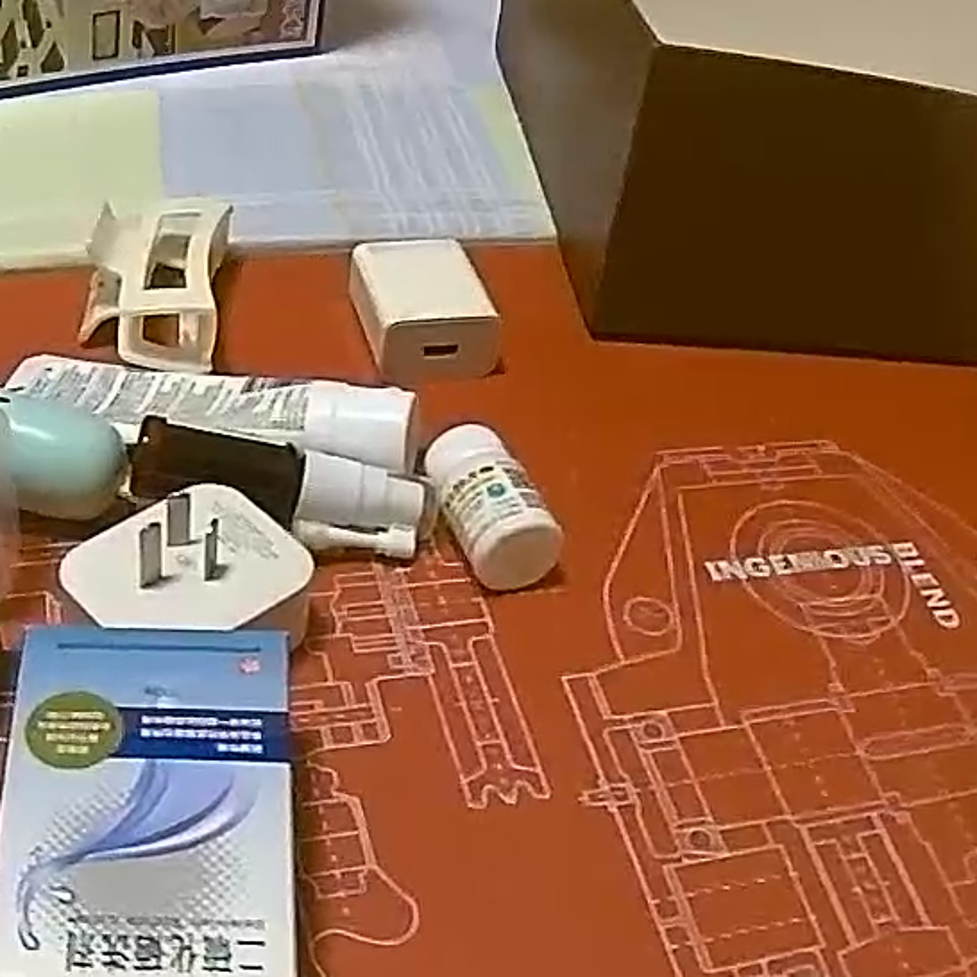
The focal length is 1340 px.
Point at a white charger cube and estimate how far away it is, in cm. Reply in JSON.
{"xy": [428, 317], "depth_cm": 43.5}
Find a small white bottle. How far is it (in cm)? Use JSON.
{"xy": [489, 503], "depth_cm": 37.7}
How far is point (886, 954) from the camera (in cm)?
32.3
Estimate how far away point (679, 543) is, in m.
0.412
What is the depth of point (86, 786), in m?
0.283
